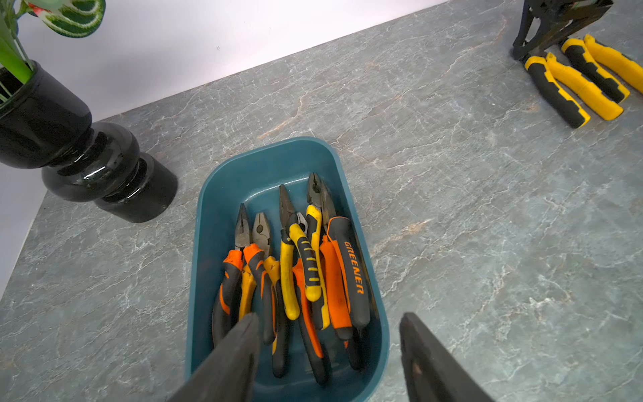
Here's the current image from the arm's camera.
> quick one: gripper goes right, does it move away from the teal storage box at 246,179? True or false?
True
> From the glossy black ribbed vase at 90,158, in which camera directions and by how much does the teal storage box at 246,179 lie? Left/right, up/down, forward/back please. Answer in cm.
16.5cm right, 1.9cm down, 3.9cm forward
